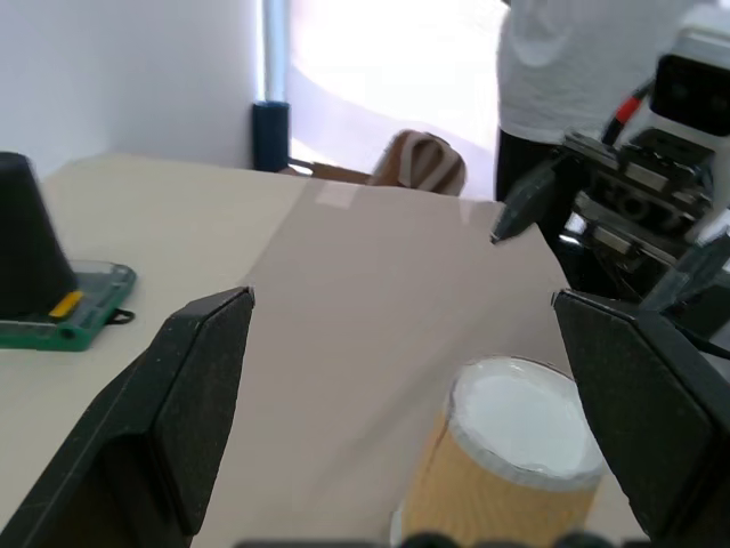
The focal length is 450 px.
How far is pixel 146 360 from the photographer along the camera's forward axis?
0.068 m

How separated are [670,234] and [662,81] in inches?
2.70

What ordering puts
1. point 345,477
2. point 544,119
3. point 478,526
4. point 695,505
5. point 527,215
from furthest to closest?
point 544,119 → point 345,477 → point 527,215 → point 478,526 → point 695,505

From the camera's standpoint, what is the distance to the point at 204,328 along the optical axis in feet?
0.247

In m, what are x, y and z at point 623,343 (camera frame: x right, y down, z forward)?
(0.044, 0.011, 0.077)

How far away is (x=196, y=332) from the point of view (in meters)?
0.073

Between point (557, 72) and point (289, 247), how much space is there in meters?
0.688

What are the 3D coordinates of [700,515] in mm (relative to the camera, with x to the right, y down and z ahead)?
(46, 33, 62)

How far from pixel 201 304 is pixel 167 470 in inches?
1.28

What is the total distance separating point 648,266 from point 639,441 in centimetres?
17.3

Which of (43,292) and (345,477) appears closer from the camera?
(345,477)

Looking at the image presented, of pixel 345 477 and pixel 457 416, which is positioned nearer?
pixel 457 416

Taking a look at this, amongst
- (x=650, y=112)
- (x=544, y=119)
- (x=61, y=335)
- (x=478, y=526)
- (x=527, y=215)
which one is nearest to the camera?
(x=478, y=526)

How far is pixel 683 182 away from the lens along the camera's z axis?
19.6 cm

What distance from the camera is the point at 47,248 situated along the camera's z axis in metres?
0.378

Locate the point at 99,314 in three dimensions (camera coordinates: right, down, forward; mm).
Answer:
(-230, 32, 391)

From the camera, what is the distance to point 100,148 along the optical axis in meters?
0.778

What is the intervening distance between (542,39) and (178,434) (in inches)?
40.68

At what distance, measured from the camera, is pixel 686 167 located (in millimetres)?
198

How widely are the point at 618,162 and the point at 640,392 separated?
7.00 inches

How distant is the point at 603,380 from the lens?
0.271 feet

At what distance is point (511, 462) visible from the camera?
0.160 metres
